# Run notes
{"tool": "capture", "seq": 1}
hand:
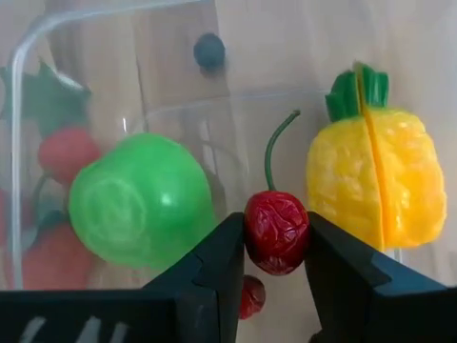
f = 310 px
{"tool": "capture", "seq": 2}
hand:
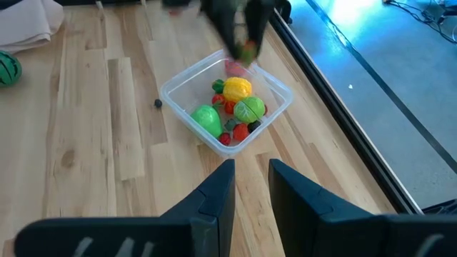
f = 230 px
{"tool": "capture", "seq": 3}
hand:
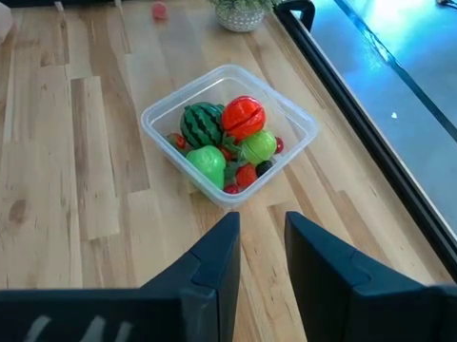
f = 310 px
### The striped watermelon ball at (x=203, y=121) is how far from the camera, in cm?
39.4 cm

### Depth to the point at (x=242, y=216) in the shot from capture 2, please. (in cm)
34.4 cm

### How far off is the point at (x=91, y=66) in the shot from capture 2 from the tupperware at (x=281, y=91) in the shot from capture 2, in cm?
39.3 cm

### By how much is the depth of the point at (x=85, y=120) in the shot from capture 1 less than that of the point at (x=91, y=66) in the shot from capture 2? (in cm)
32.1 cm

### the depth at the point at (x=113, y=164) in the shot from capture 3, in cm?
41.5 cm

